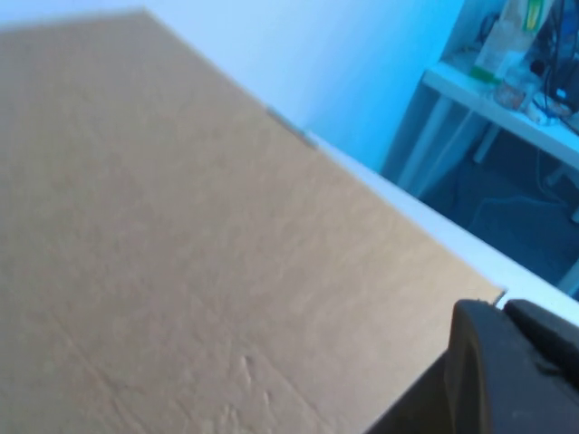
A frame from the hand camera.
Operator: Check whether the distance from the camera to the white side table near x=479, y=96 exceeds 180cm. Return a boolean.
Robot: False
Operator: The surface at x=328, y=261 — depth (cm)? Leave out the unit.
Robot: 32.8
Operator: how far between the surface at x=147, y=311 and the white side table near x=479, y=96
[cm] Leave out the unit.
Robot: 104.6
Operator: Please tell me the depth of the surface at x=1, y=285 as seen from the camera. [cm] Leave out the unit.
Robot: 27.5
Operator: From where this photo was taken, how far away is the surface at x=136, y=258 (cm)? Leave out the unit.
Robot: 30.1
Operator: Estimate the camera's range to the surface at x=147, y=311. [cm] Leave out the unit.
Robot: 27.9
